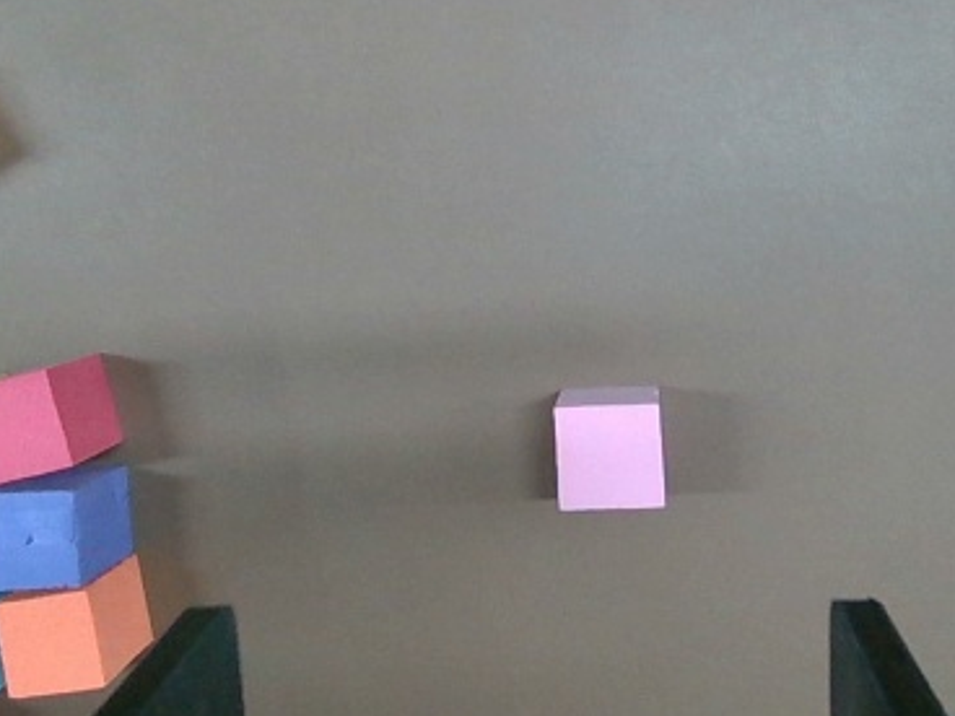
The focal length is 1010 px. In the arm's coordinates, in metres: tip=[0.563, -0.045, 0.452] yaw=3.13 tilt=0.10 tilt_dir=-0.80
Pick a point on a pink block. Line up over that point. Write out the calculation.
Pink block: pixel (611, 455)
Spot straight below the gripper: (632, 316)
Gap right in the image ≈ -0.011 m
Gap up in the image ≈ -0.071 m
Image right, in the arm's axes = (cos(yaw), sin(yaw)) = (cos(3.13), sin(3.13)) = (-1.000, 0.012)
Image up, in the arm's axes = (-sin(yaw), cos(yaw)) = (-0.012, -1.000)
Move = gap right × image right + gap up × image up = -0.011 × (-1.000, 0.012) + (-0.071) × (-0.012, -1.000) = (0.012, 0.071) m
Target = tip + move = (0.563, -0.045) + (0.012, 0.071) = (0.575, 0.026) m
Length of the move = √(0.012² + 0.071²) = 0.072 m
Already lined up (within 0.02 m)? 0.072 ≥ 0.02, so no
